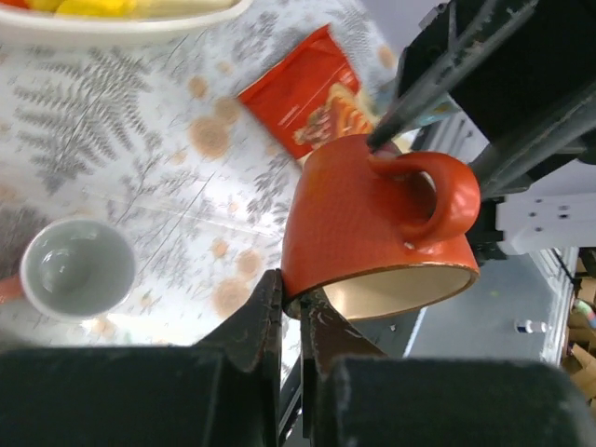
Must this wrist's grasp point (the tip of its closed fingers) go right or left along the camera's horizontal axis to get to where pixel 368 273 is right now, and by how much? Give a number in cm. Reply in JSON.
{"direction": "right", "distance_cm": 2.2}

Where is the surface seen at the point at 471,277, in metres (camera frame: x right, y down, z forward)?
(0.058, 0.018, 0.133)

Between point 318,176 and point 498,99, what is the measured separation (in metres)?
0.080

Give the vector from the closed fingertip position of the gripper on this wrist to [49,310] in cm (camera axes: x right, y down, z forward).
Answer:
(-14.8, 3.3, 9.2)

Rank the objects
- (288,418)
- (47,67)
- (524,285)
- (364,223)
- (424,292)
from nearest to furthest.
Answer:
1. (364,223)
2. (424,292)
3. (47,67)
4. (288,418)
5. (524,285)

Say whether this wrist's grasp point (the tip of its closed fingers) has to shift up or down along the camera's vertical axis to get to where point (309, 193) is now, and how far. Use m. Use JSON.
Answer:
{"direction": "up", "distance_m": 0.030}

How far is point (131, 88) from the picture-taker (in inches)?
15.13

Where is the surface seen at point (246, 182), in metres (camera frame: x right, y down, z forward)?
(-0.058, -0.046, 0.449)

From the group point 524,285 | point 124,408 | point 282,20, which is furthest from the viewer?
point 524,285

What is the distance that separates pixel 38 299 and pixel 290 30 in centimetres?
43.8

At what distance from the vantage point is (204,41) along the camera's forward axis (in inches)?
17.40

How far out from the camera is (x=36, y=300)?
0.236 m

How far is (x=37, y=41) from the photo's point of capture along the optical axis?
0.304 metres

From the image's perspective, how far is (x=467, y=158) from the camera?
29.78 inches

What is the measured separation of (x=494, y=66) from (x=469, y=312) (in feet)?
1.995

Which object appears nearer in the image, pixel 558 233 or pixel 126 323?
pixel 126 323

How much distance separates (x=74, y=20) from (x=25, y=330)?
0.233 m

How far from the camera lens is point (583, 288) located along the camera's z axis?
309.6cm

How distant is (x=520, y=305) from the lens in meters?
0.794

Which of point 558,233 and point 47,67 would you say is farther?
point 558,233

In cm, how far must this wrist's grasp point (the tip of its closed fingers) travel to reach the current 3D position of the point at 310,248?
3.1

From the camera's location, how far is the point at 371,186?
12.6cm

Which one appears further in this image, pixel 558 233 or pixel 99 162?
pixel 558 233

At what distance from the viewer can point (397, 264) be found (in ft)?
0.362

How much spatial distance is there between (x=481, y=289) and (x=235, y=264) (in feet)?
1.631

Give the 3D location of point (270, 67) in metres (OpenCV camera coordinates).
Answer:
(-0.034, -0.192, 0.494)

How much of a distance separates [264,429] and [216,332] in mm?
31
